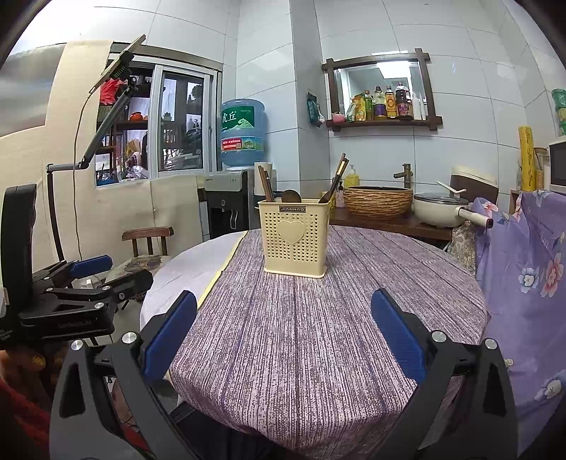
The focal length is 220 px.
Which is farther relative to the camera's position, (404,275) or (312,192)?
(312,192)

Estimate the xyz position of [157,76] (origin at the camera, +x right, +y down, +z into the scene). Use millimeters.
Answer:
(-695, -848, 838)

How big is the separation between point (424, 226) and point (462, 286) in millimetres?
551

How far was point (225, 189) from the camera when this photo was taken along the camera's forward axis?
3.575ft

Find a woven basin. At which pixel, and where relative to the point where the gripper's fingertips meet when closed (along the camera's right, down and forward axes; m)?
(377, 201), offset (0.426, -0.160, 0.779)

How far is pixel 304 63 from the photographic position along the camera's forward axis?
106.6 centimetres

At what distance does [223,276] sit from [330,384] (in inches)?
13.03

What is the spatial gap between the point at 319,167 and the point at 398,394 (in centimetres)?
130.1

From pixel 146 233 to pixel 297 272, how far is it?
0.771 m

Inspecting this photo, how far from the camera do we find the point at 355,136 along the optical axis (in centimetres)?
128.3

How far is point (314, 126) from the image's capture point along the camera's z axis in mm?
1226

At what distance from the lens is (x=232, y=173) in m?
1.041

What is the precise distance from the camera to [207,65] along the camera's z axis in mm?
1055

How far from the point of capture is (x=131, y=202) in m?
0.867

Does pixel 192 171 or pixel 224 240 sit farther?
pixel 192 171

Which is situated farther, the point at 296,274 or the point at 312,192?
the point at 312,192

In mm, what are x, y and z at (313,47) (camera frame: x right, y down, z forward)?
(219, -1289, 1136)

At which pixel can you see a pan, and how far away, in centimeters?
[442,209], 70.2 centimeters

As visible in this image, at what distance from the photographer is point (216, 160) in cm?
129.6
